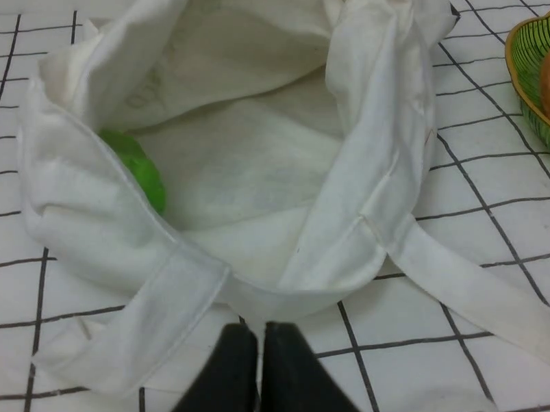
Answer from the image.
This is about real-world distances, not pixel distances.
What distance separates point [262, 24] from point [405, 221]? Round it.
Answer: approx 14 centimeters
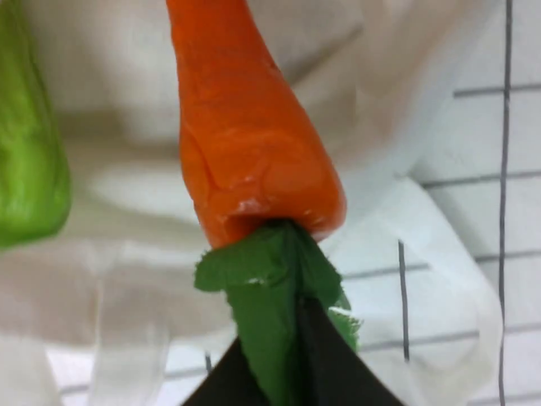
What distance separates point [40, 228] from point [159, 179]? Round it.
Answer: approx 5 centimeters
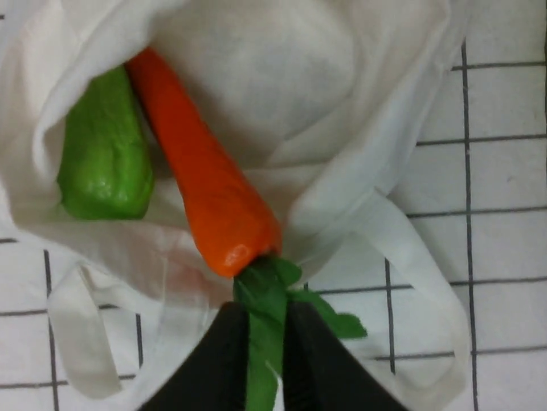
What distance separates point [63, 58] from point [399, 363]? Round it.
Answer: approx 24 centimeters
